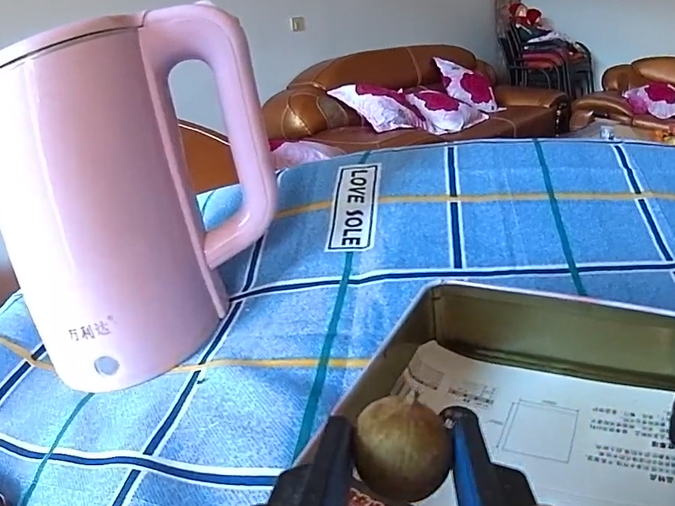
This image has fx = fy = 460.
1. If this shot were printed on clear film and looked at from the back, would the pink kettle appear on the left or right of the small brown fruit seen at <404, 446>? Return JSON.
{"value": "right"}
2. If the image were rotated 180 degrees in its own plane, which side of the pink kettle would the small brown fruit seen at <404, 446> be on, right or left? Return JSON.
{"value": "left"}
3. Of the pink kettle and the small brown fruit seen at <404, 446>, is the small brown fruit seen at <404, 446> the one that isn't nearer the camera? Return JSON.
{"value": "no"}
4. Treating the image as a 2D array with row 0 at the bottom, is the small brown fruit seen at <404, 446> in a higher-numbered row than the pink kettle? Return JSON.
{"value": "no"}
